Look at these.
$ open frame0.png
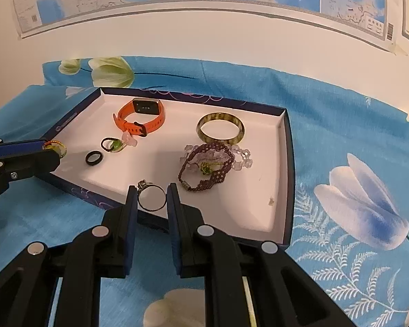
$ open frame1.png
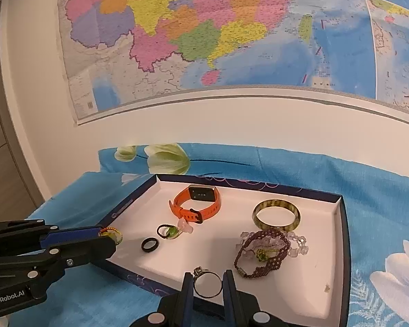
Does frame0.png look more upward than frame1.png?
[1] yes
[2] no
[2]

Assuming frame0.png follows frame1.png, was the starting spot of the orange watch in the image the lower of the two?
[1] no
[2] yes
[2]

